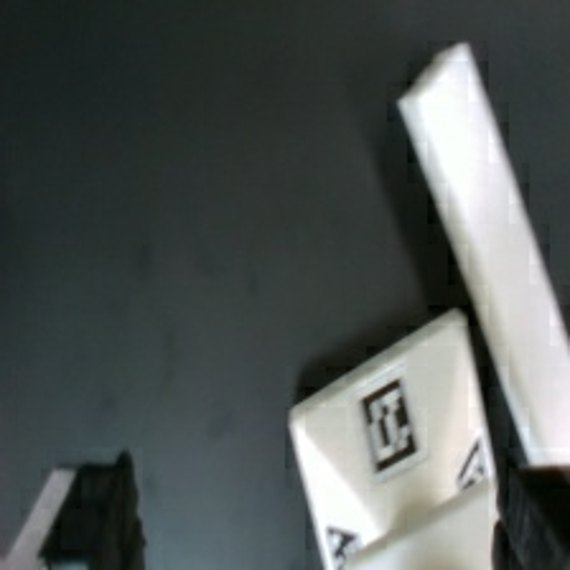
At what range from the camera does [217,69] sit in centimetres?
18.5

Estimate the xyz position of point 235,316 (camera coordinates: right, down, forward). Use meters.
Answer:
(-0.027, 0.010, 0.198)

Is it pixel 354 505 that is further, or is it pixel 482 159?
pixel 354 505

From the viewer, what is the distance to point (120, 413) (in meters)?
0.207

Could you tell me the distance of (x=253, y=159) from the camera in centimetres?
18.9

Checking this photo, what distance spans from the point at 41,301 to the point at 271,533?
0.133 m

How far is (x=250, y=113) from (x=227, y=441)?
0.093 meters

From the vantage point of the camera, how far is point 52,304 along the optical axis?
20.1 cm

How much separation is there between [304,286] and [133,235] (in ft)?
0.276

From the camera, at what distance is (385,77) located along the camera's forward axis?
182mm

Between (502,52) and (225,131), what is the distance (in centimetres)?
12.6

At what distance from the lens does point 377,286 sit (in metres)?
0.194

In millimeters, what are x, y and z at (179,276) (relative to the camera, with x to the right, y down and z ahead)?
(-54, -1, 197)

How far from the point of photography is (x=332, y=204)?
190mm

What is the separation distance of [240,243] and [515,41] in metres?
0.134

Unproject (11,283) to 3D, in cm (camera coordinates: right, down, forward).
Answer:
(-13.8, 0.1, 20.1)

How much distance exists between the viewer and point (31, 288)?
0.201m

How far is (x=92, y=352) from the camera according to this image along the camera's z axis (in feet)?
0.668

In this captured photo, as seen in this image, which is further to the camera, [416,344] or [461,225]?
[416,344]

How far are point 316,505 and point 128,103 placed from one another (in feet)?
0.459

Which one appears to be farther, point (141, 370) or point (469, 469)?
point (141, 370)

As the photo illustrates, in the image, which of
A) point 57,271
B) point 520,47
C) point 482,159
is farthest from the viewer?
point 57,271

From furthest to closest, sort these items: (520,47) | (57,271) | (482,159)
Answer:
(57,271)
(520,47)
(482,159)
